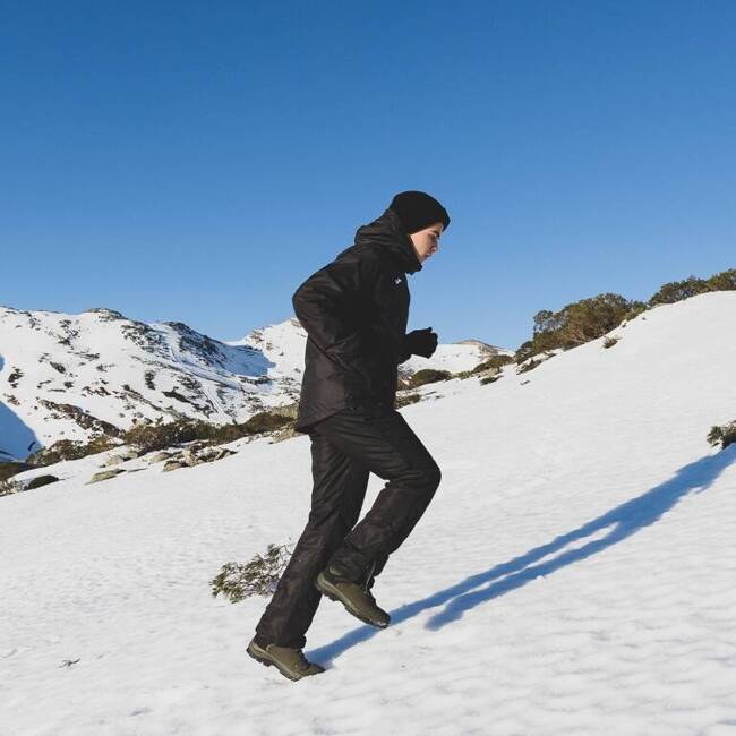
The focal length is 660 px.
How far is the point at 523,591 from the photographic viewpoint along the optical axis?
4715mm

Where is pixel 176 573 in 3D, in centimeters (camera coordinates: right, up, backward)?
(-275, -295, -952)

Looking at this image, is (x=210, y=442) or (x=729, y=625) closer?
(x=729, y=625)

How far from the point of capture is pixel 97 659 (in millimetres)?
5539

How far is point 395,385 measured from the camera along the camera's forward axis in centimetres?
366

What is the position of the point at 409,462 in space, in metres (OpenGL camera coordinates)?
(0.22, -0.50, -3.53)

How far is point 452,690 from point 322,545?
0.98 m

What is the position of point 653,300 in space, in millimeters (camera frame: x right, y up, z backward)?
(16228, 3824, -37688)

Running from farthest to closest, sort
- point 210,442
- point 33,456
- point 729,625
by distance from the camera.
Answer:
point 33,456, point 210,442, point 729,625

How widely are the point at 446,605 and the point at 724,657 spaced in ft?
6.79

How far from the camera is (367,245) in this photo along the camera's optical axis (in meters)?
3.59

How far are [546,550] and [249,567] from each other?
10.2 feet

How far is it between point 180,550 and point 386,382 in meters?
8.80

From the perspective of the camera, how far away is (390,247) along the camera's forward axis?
358 centimetres

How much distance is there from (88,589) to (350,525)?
7.35 meters

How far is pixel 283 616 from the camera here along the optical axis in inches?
140

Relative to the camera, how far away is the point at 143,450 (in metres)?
32.0

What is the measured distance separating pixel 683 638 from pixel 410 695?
4.62 ft

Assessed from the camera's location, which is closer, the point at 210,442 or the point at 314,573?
the point at 314,573

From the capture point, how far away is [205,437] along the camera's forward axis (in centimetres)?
3384

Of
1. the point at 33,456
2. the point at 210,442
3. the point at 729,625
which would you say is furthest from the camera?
the point at 33,456

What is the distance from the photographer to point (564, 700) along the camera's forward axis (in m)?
2.90

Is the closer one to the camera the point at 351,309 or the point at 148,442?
the point at 351,309
